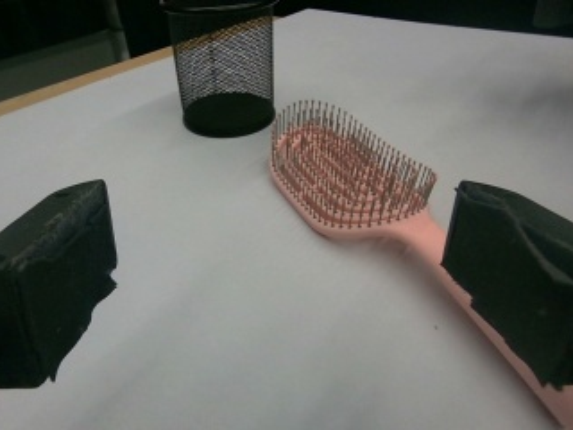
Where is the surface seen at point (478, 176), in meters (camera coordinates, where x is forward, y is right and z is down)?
(0.280, 0.132, -0.027)

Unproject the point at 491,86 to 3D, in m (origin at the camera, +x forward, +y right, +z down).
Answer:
(0.412, 0.207, -0.130)

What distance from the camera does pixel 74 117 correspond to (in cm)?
35.7

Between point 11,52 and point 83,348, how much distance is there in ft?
5.832

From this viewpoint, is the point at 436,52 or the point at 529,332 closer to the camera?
the point at 529,332

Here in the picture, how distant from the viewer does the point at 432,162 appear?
0.295m

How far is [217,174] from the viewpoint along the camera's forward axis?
279 mm

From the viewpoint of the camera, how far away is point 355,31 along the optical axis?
578mm

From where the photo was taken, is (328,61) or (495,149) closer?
(495,149)

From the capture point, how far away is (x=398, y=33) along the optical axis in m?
0.568

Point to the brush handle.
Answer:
(428, 240)

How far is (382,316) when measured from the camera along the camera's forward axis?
185mm

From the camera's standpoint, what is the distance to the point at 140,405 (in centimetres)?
14.8

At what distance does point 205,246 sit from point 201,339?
0.062 metres

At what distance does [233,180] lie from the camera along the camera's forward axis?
273 millimetres

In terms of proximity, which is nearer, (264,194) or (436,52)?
(264,194)

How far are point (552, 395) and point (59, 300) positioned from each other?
0.536 ft

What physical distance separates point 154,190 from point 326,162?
0.119 m
